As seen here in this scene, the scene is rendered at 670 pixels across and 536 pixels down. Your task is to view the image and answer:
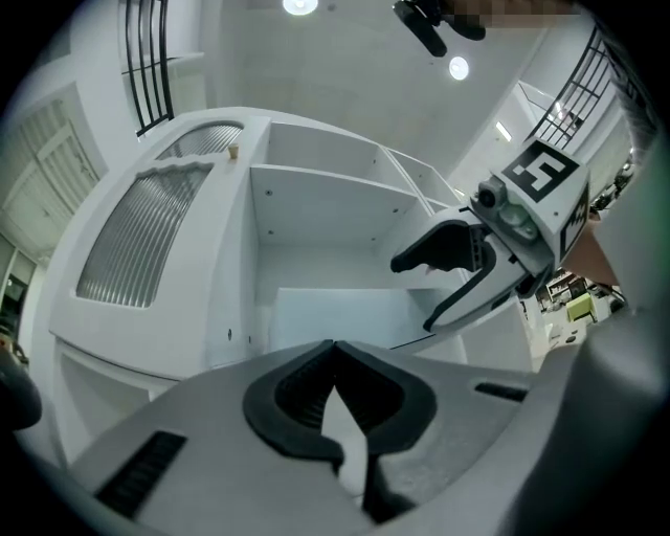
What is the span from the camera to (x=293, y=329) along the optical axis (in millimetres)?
122

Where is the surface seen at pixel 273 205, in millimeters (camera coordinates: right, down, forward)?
(-132, -134, 325)

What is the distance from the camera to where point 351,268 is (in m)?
0.49

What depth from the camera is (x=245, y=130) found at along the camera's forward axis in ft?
0.94

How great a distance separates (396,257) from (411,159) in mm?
616

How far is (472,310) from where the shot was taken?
95 mm

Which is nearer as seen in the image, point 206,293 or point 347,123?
point 206,293

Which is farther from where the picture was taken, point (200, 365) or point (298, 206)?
point (298, 206)

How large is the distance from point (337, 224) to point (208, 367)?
392 millimetres

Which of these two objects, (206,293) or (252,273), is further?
(252,273)

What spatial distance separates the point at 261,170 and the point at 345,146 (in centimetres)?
39.2

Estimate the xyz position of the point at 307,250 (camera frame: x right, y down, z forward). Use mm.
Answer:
(-80, -48, 473)

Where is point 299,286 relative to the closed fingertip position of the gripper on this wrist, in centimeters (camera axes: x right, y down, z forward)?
(-9.7, 0.0, 30.4)

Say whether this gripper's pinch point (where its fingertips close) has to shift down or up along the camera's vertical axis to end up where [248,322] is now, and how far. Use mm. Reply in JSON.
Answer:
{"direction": "down", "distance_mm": 55}

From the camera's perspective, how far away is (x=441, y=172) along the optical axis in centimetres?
383.3

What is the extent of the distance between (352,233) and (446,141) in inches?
198.69

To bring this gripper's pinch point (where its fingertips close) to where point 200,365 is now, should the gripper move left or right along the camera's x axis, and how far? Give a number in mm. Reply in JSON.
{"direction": "left", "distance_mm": 113}

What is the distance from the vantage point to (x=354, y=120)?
104.31 inches

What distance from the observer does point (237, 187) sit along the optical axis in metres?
0.19

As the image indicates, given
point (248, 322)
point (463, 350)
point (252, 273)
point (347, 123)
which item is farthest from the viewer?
point (347, 123)

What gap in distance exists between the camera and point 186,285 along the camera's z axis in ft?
0.38

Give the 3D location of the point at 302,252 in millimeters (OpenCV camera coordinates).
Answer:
(-94, -41, 464)

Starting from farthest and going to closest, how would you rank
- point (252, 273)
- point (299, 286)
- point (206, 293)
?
1. point (299, 286)
2. point (252, 273)
3. point (206, 293)

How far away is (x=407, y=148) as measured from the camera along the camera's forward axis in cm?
327.8

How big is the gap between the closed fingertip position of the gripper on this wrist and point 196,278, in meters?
0.14

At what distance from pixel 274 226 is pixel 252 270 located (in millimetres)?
125

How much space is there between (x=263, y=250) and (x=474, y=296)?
460 millimetres
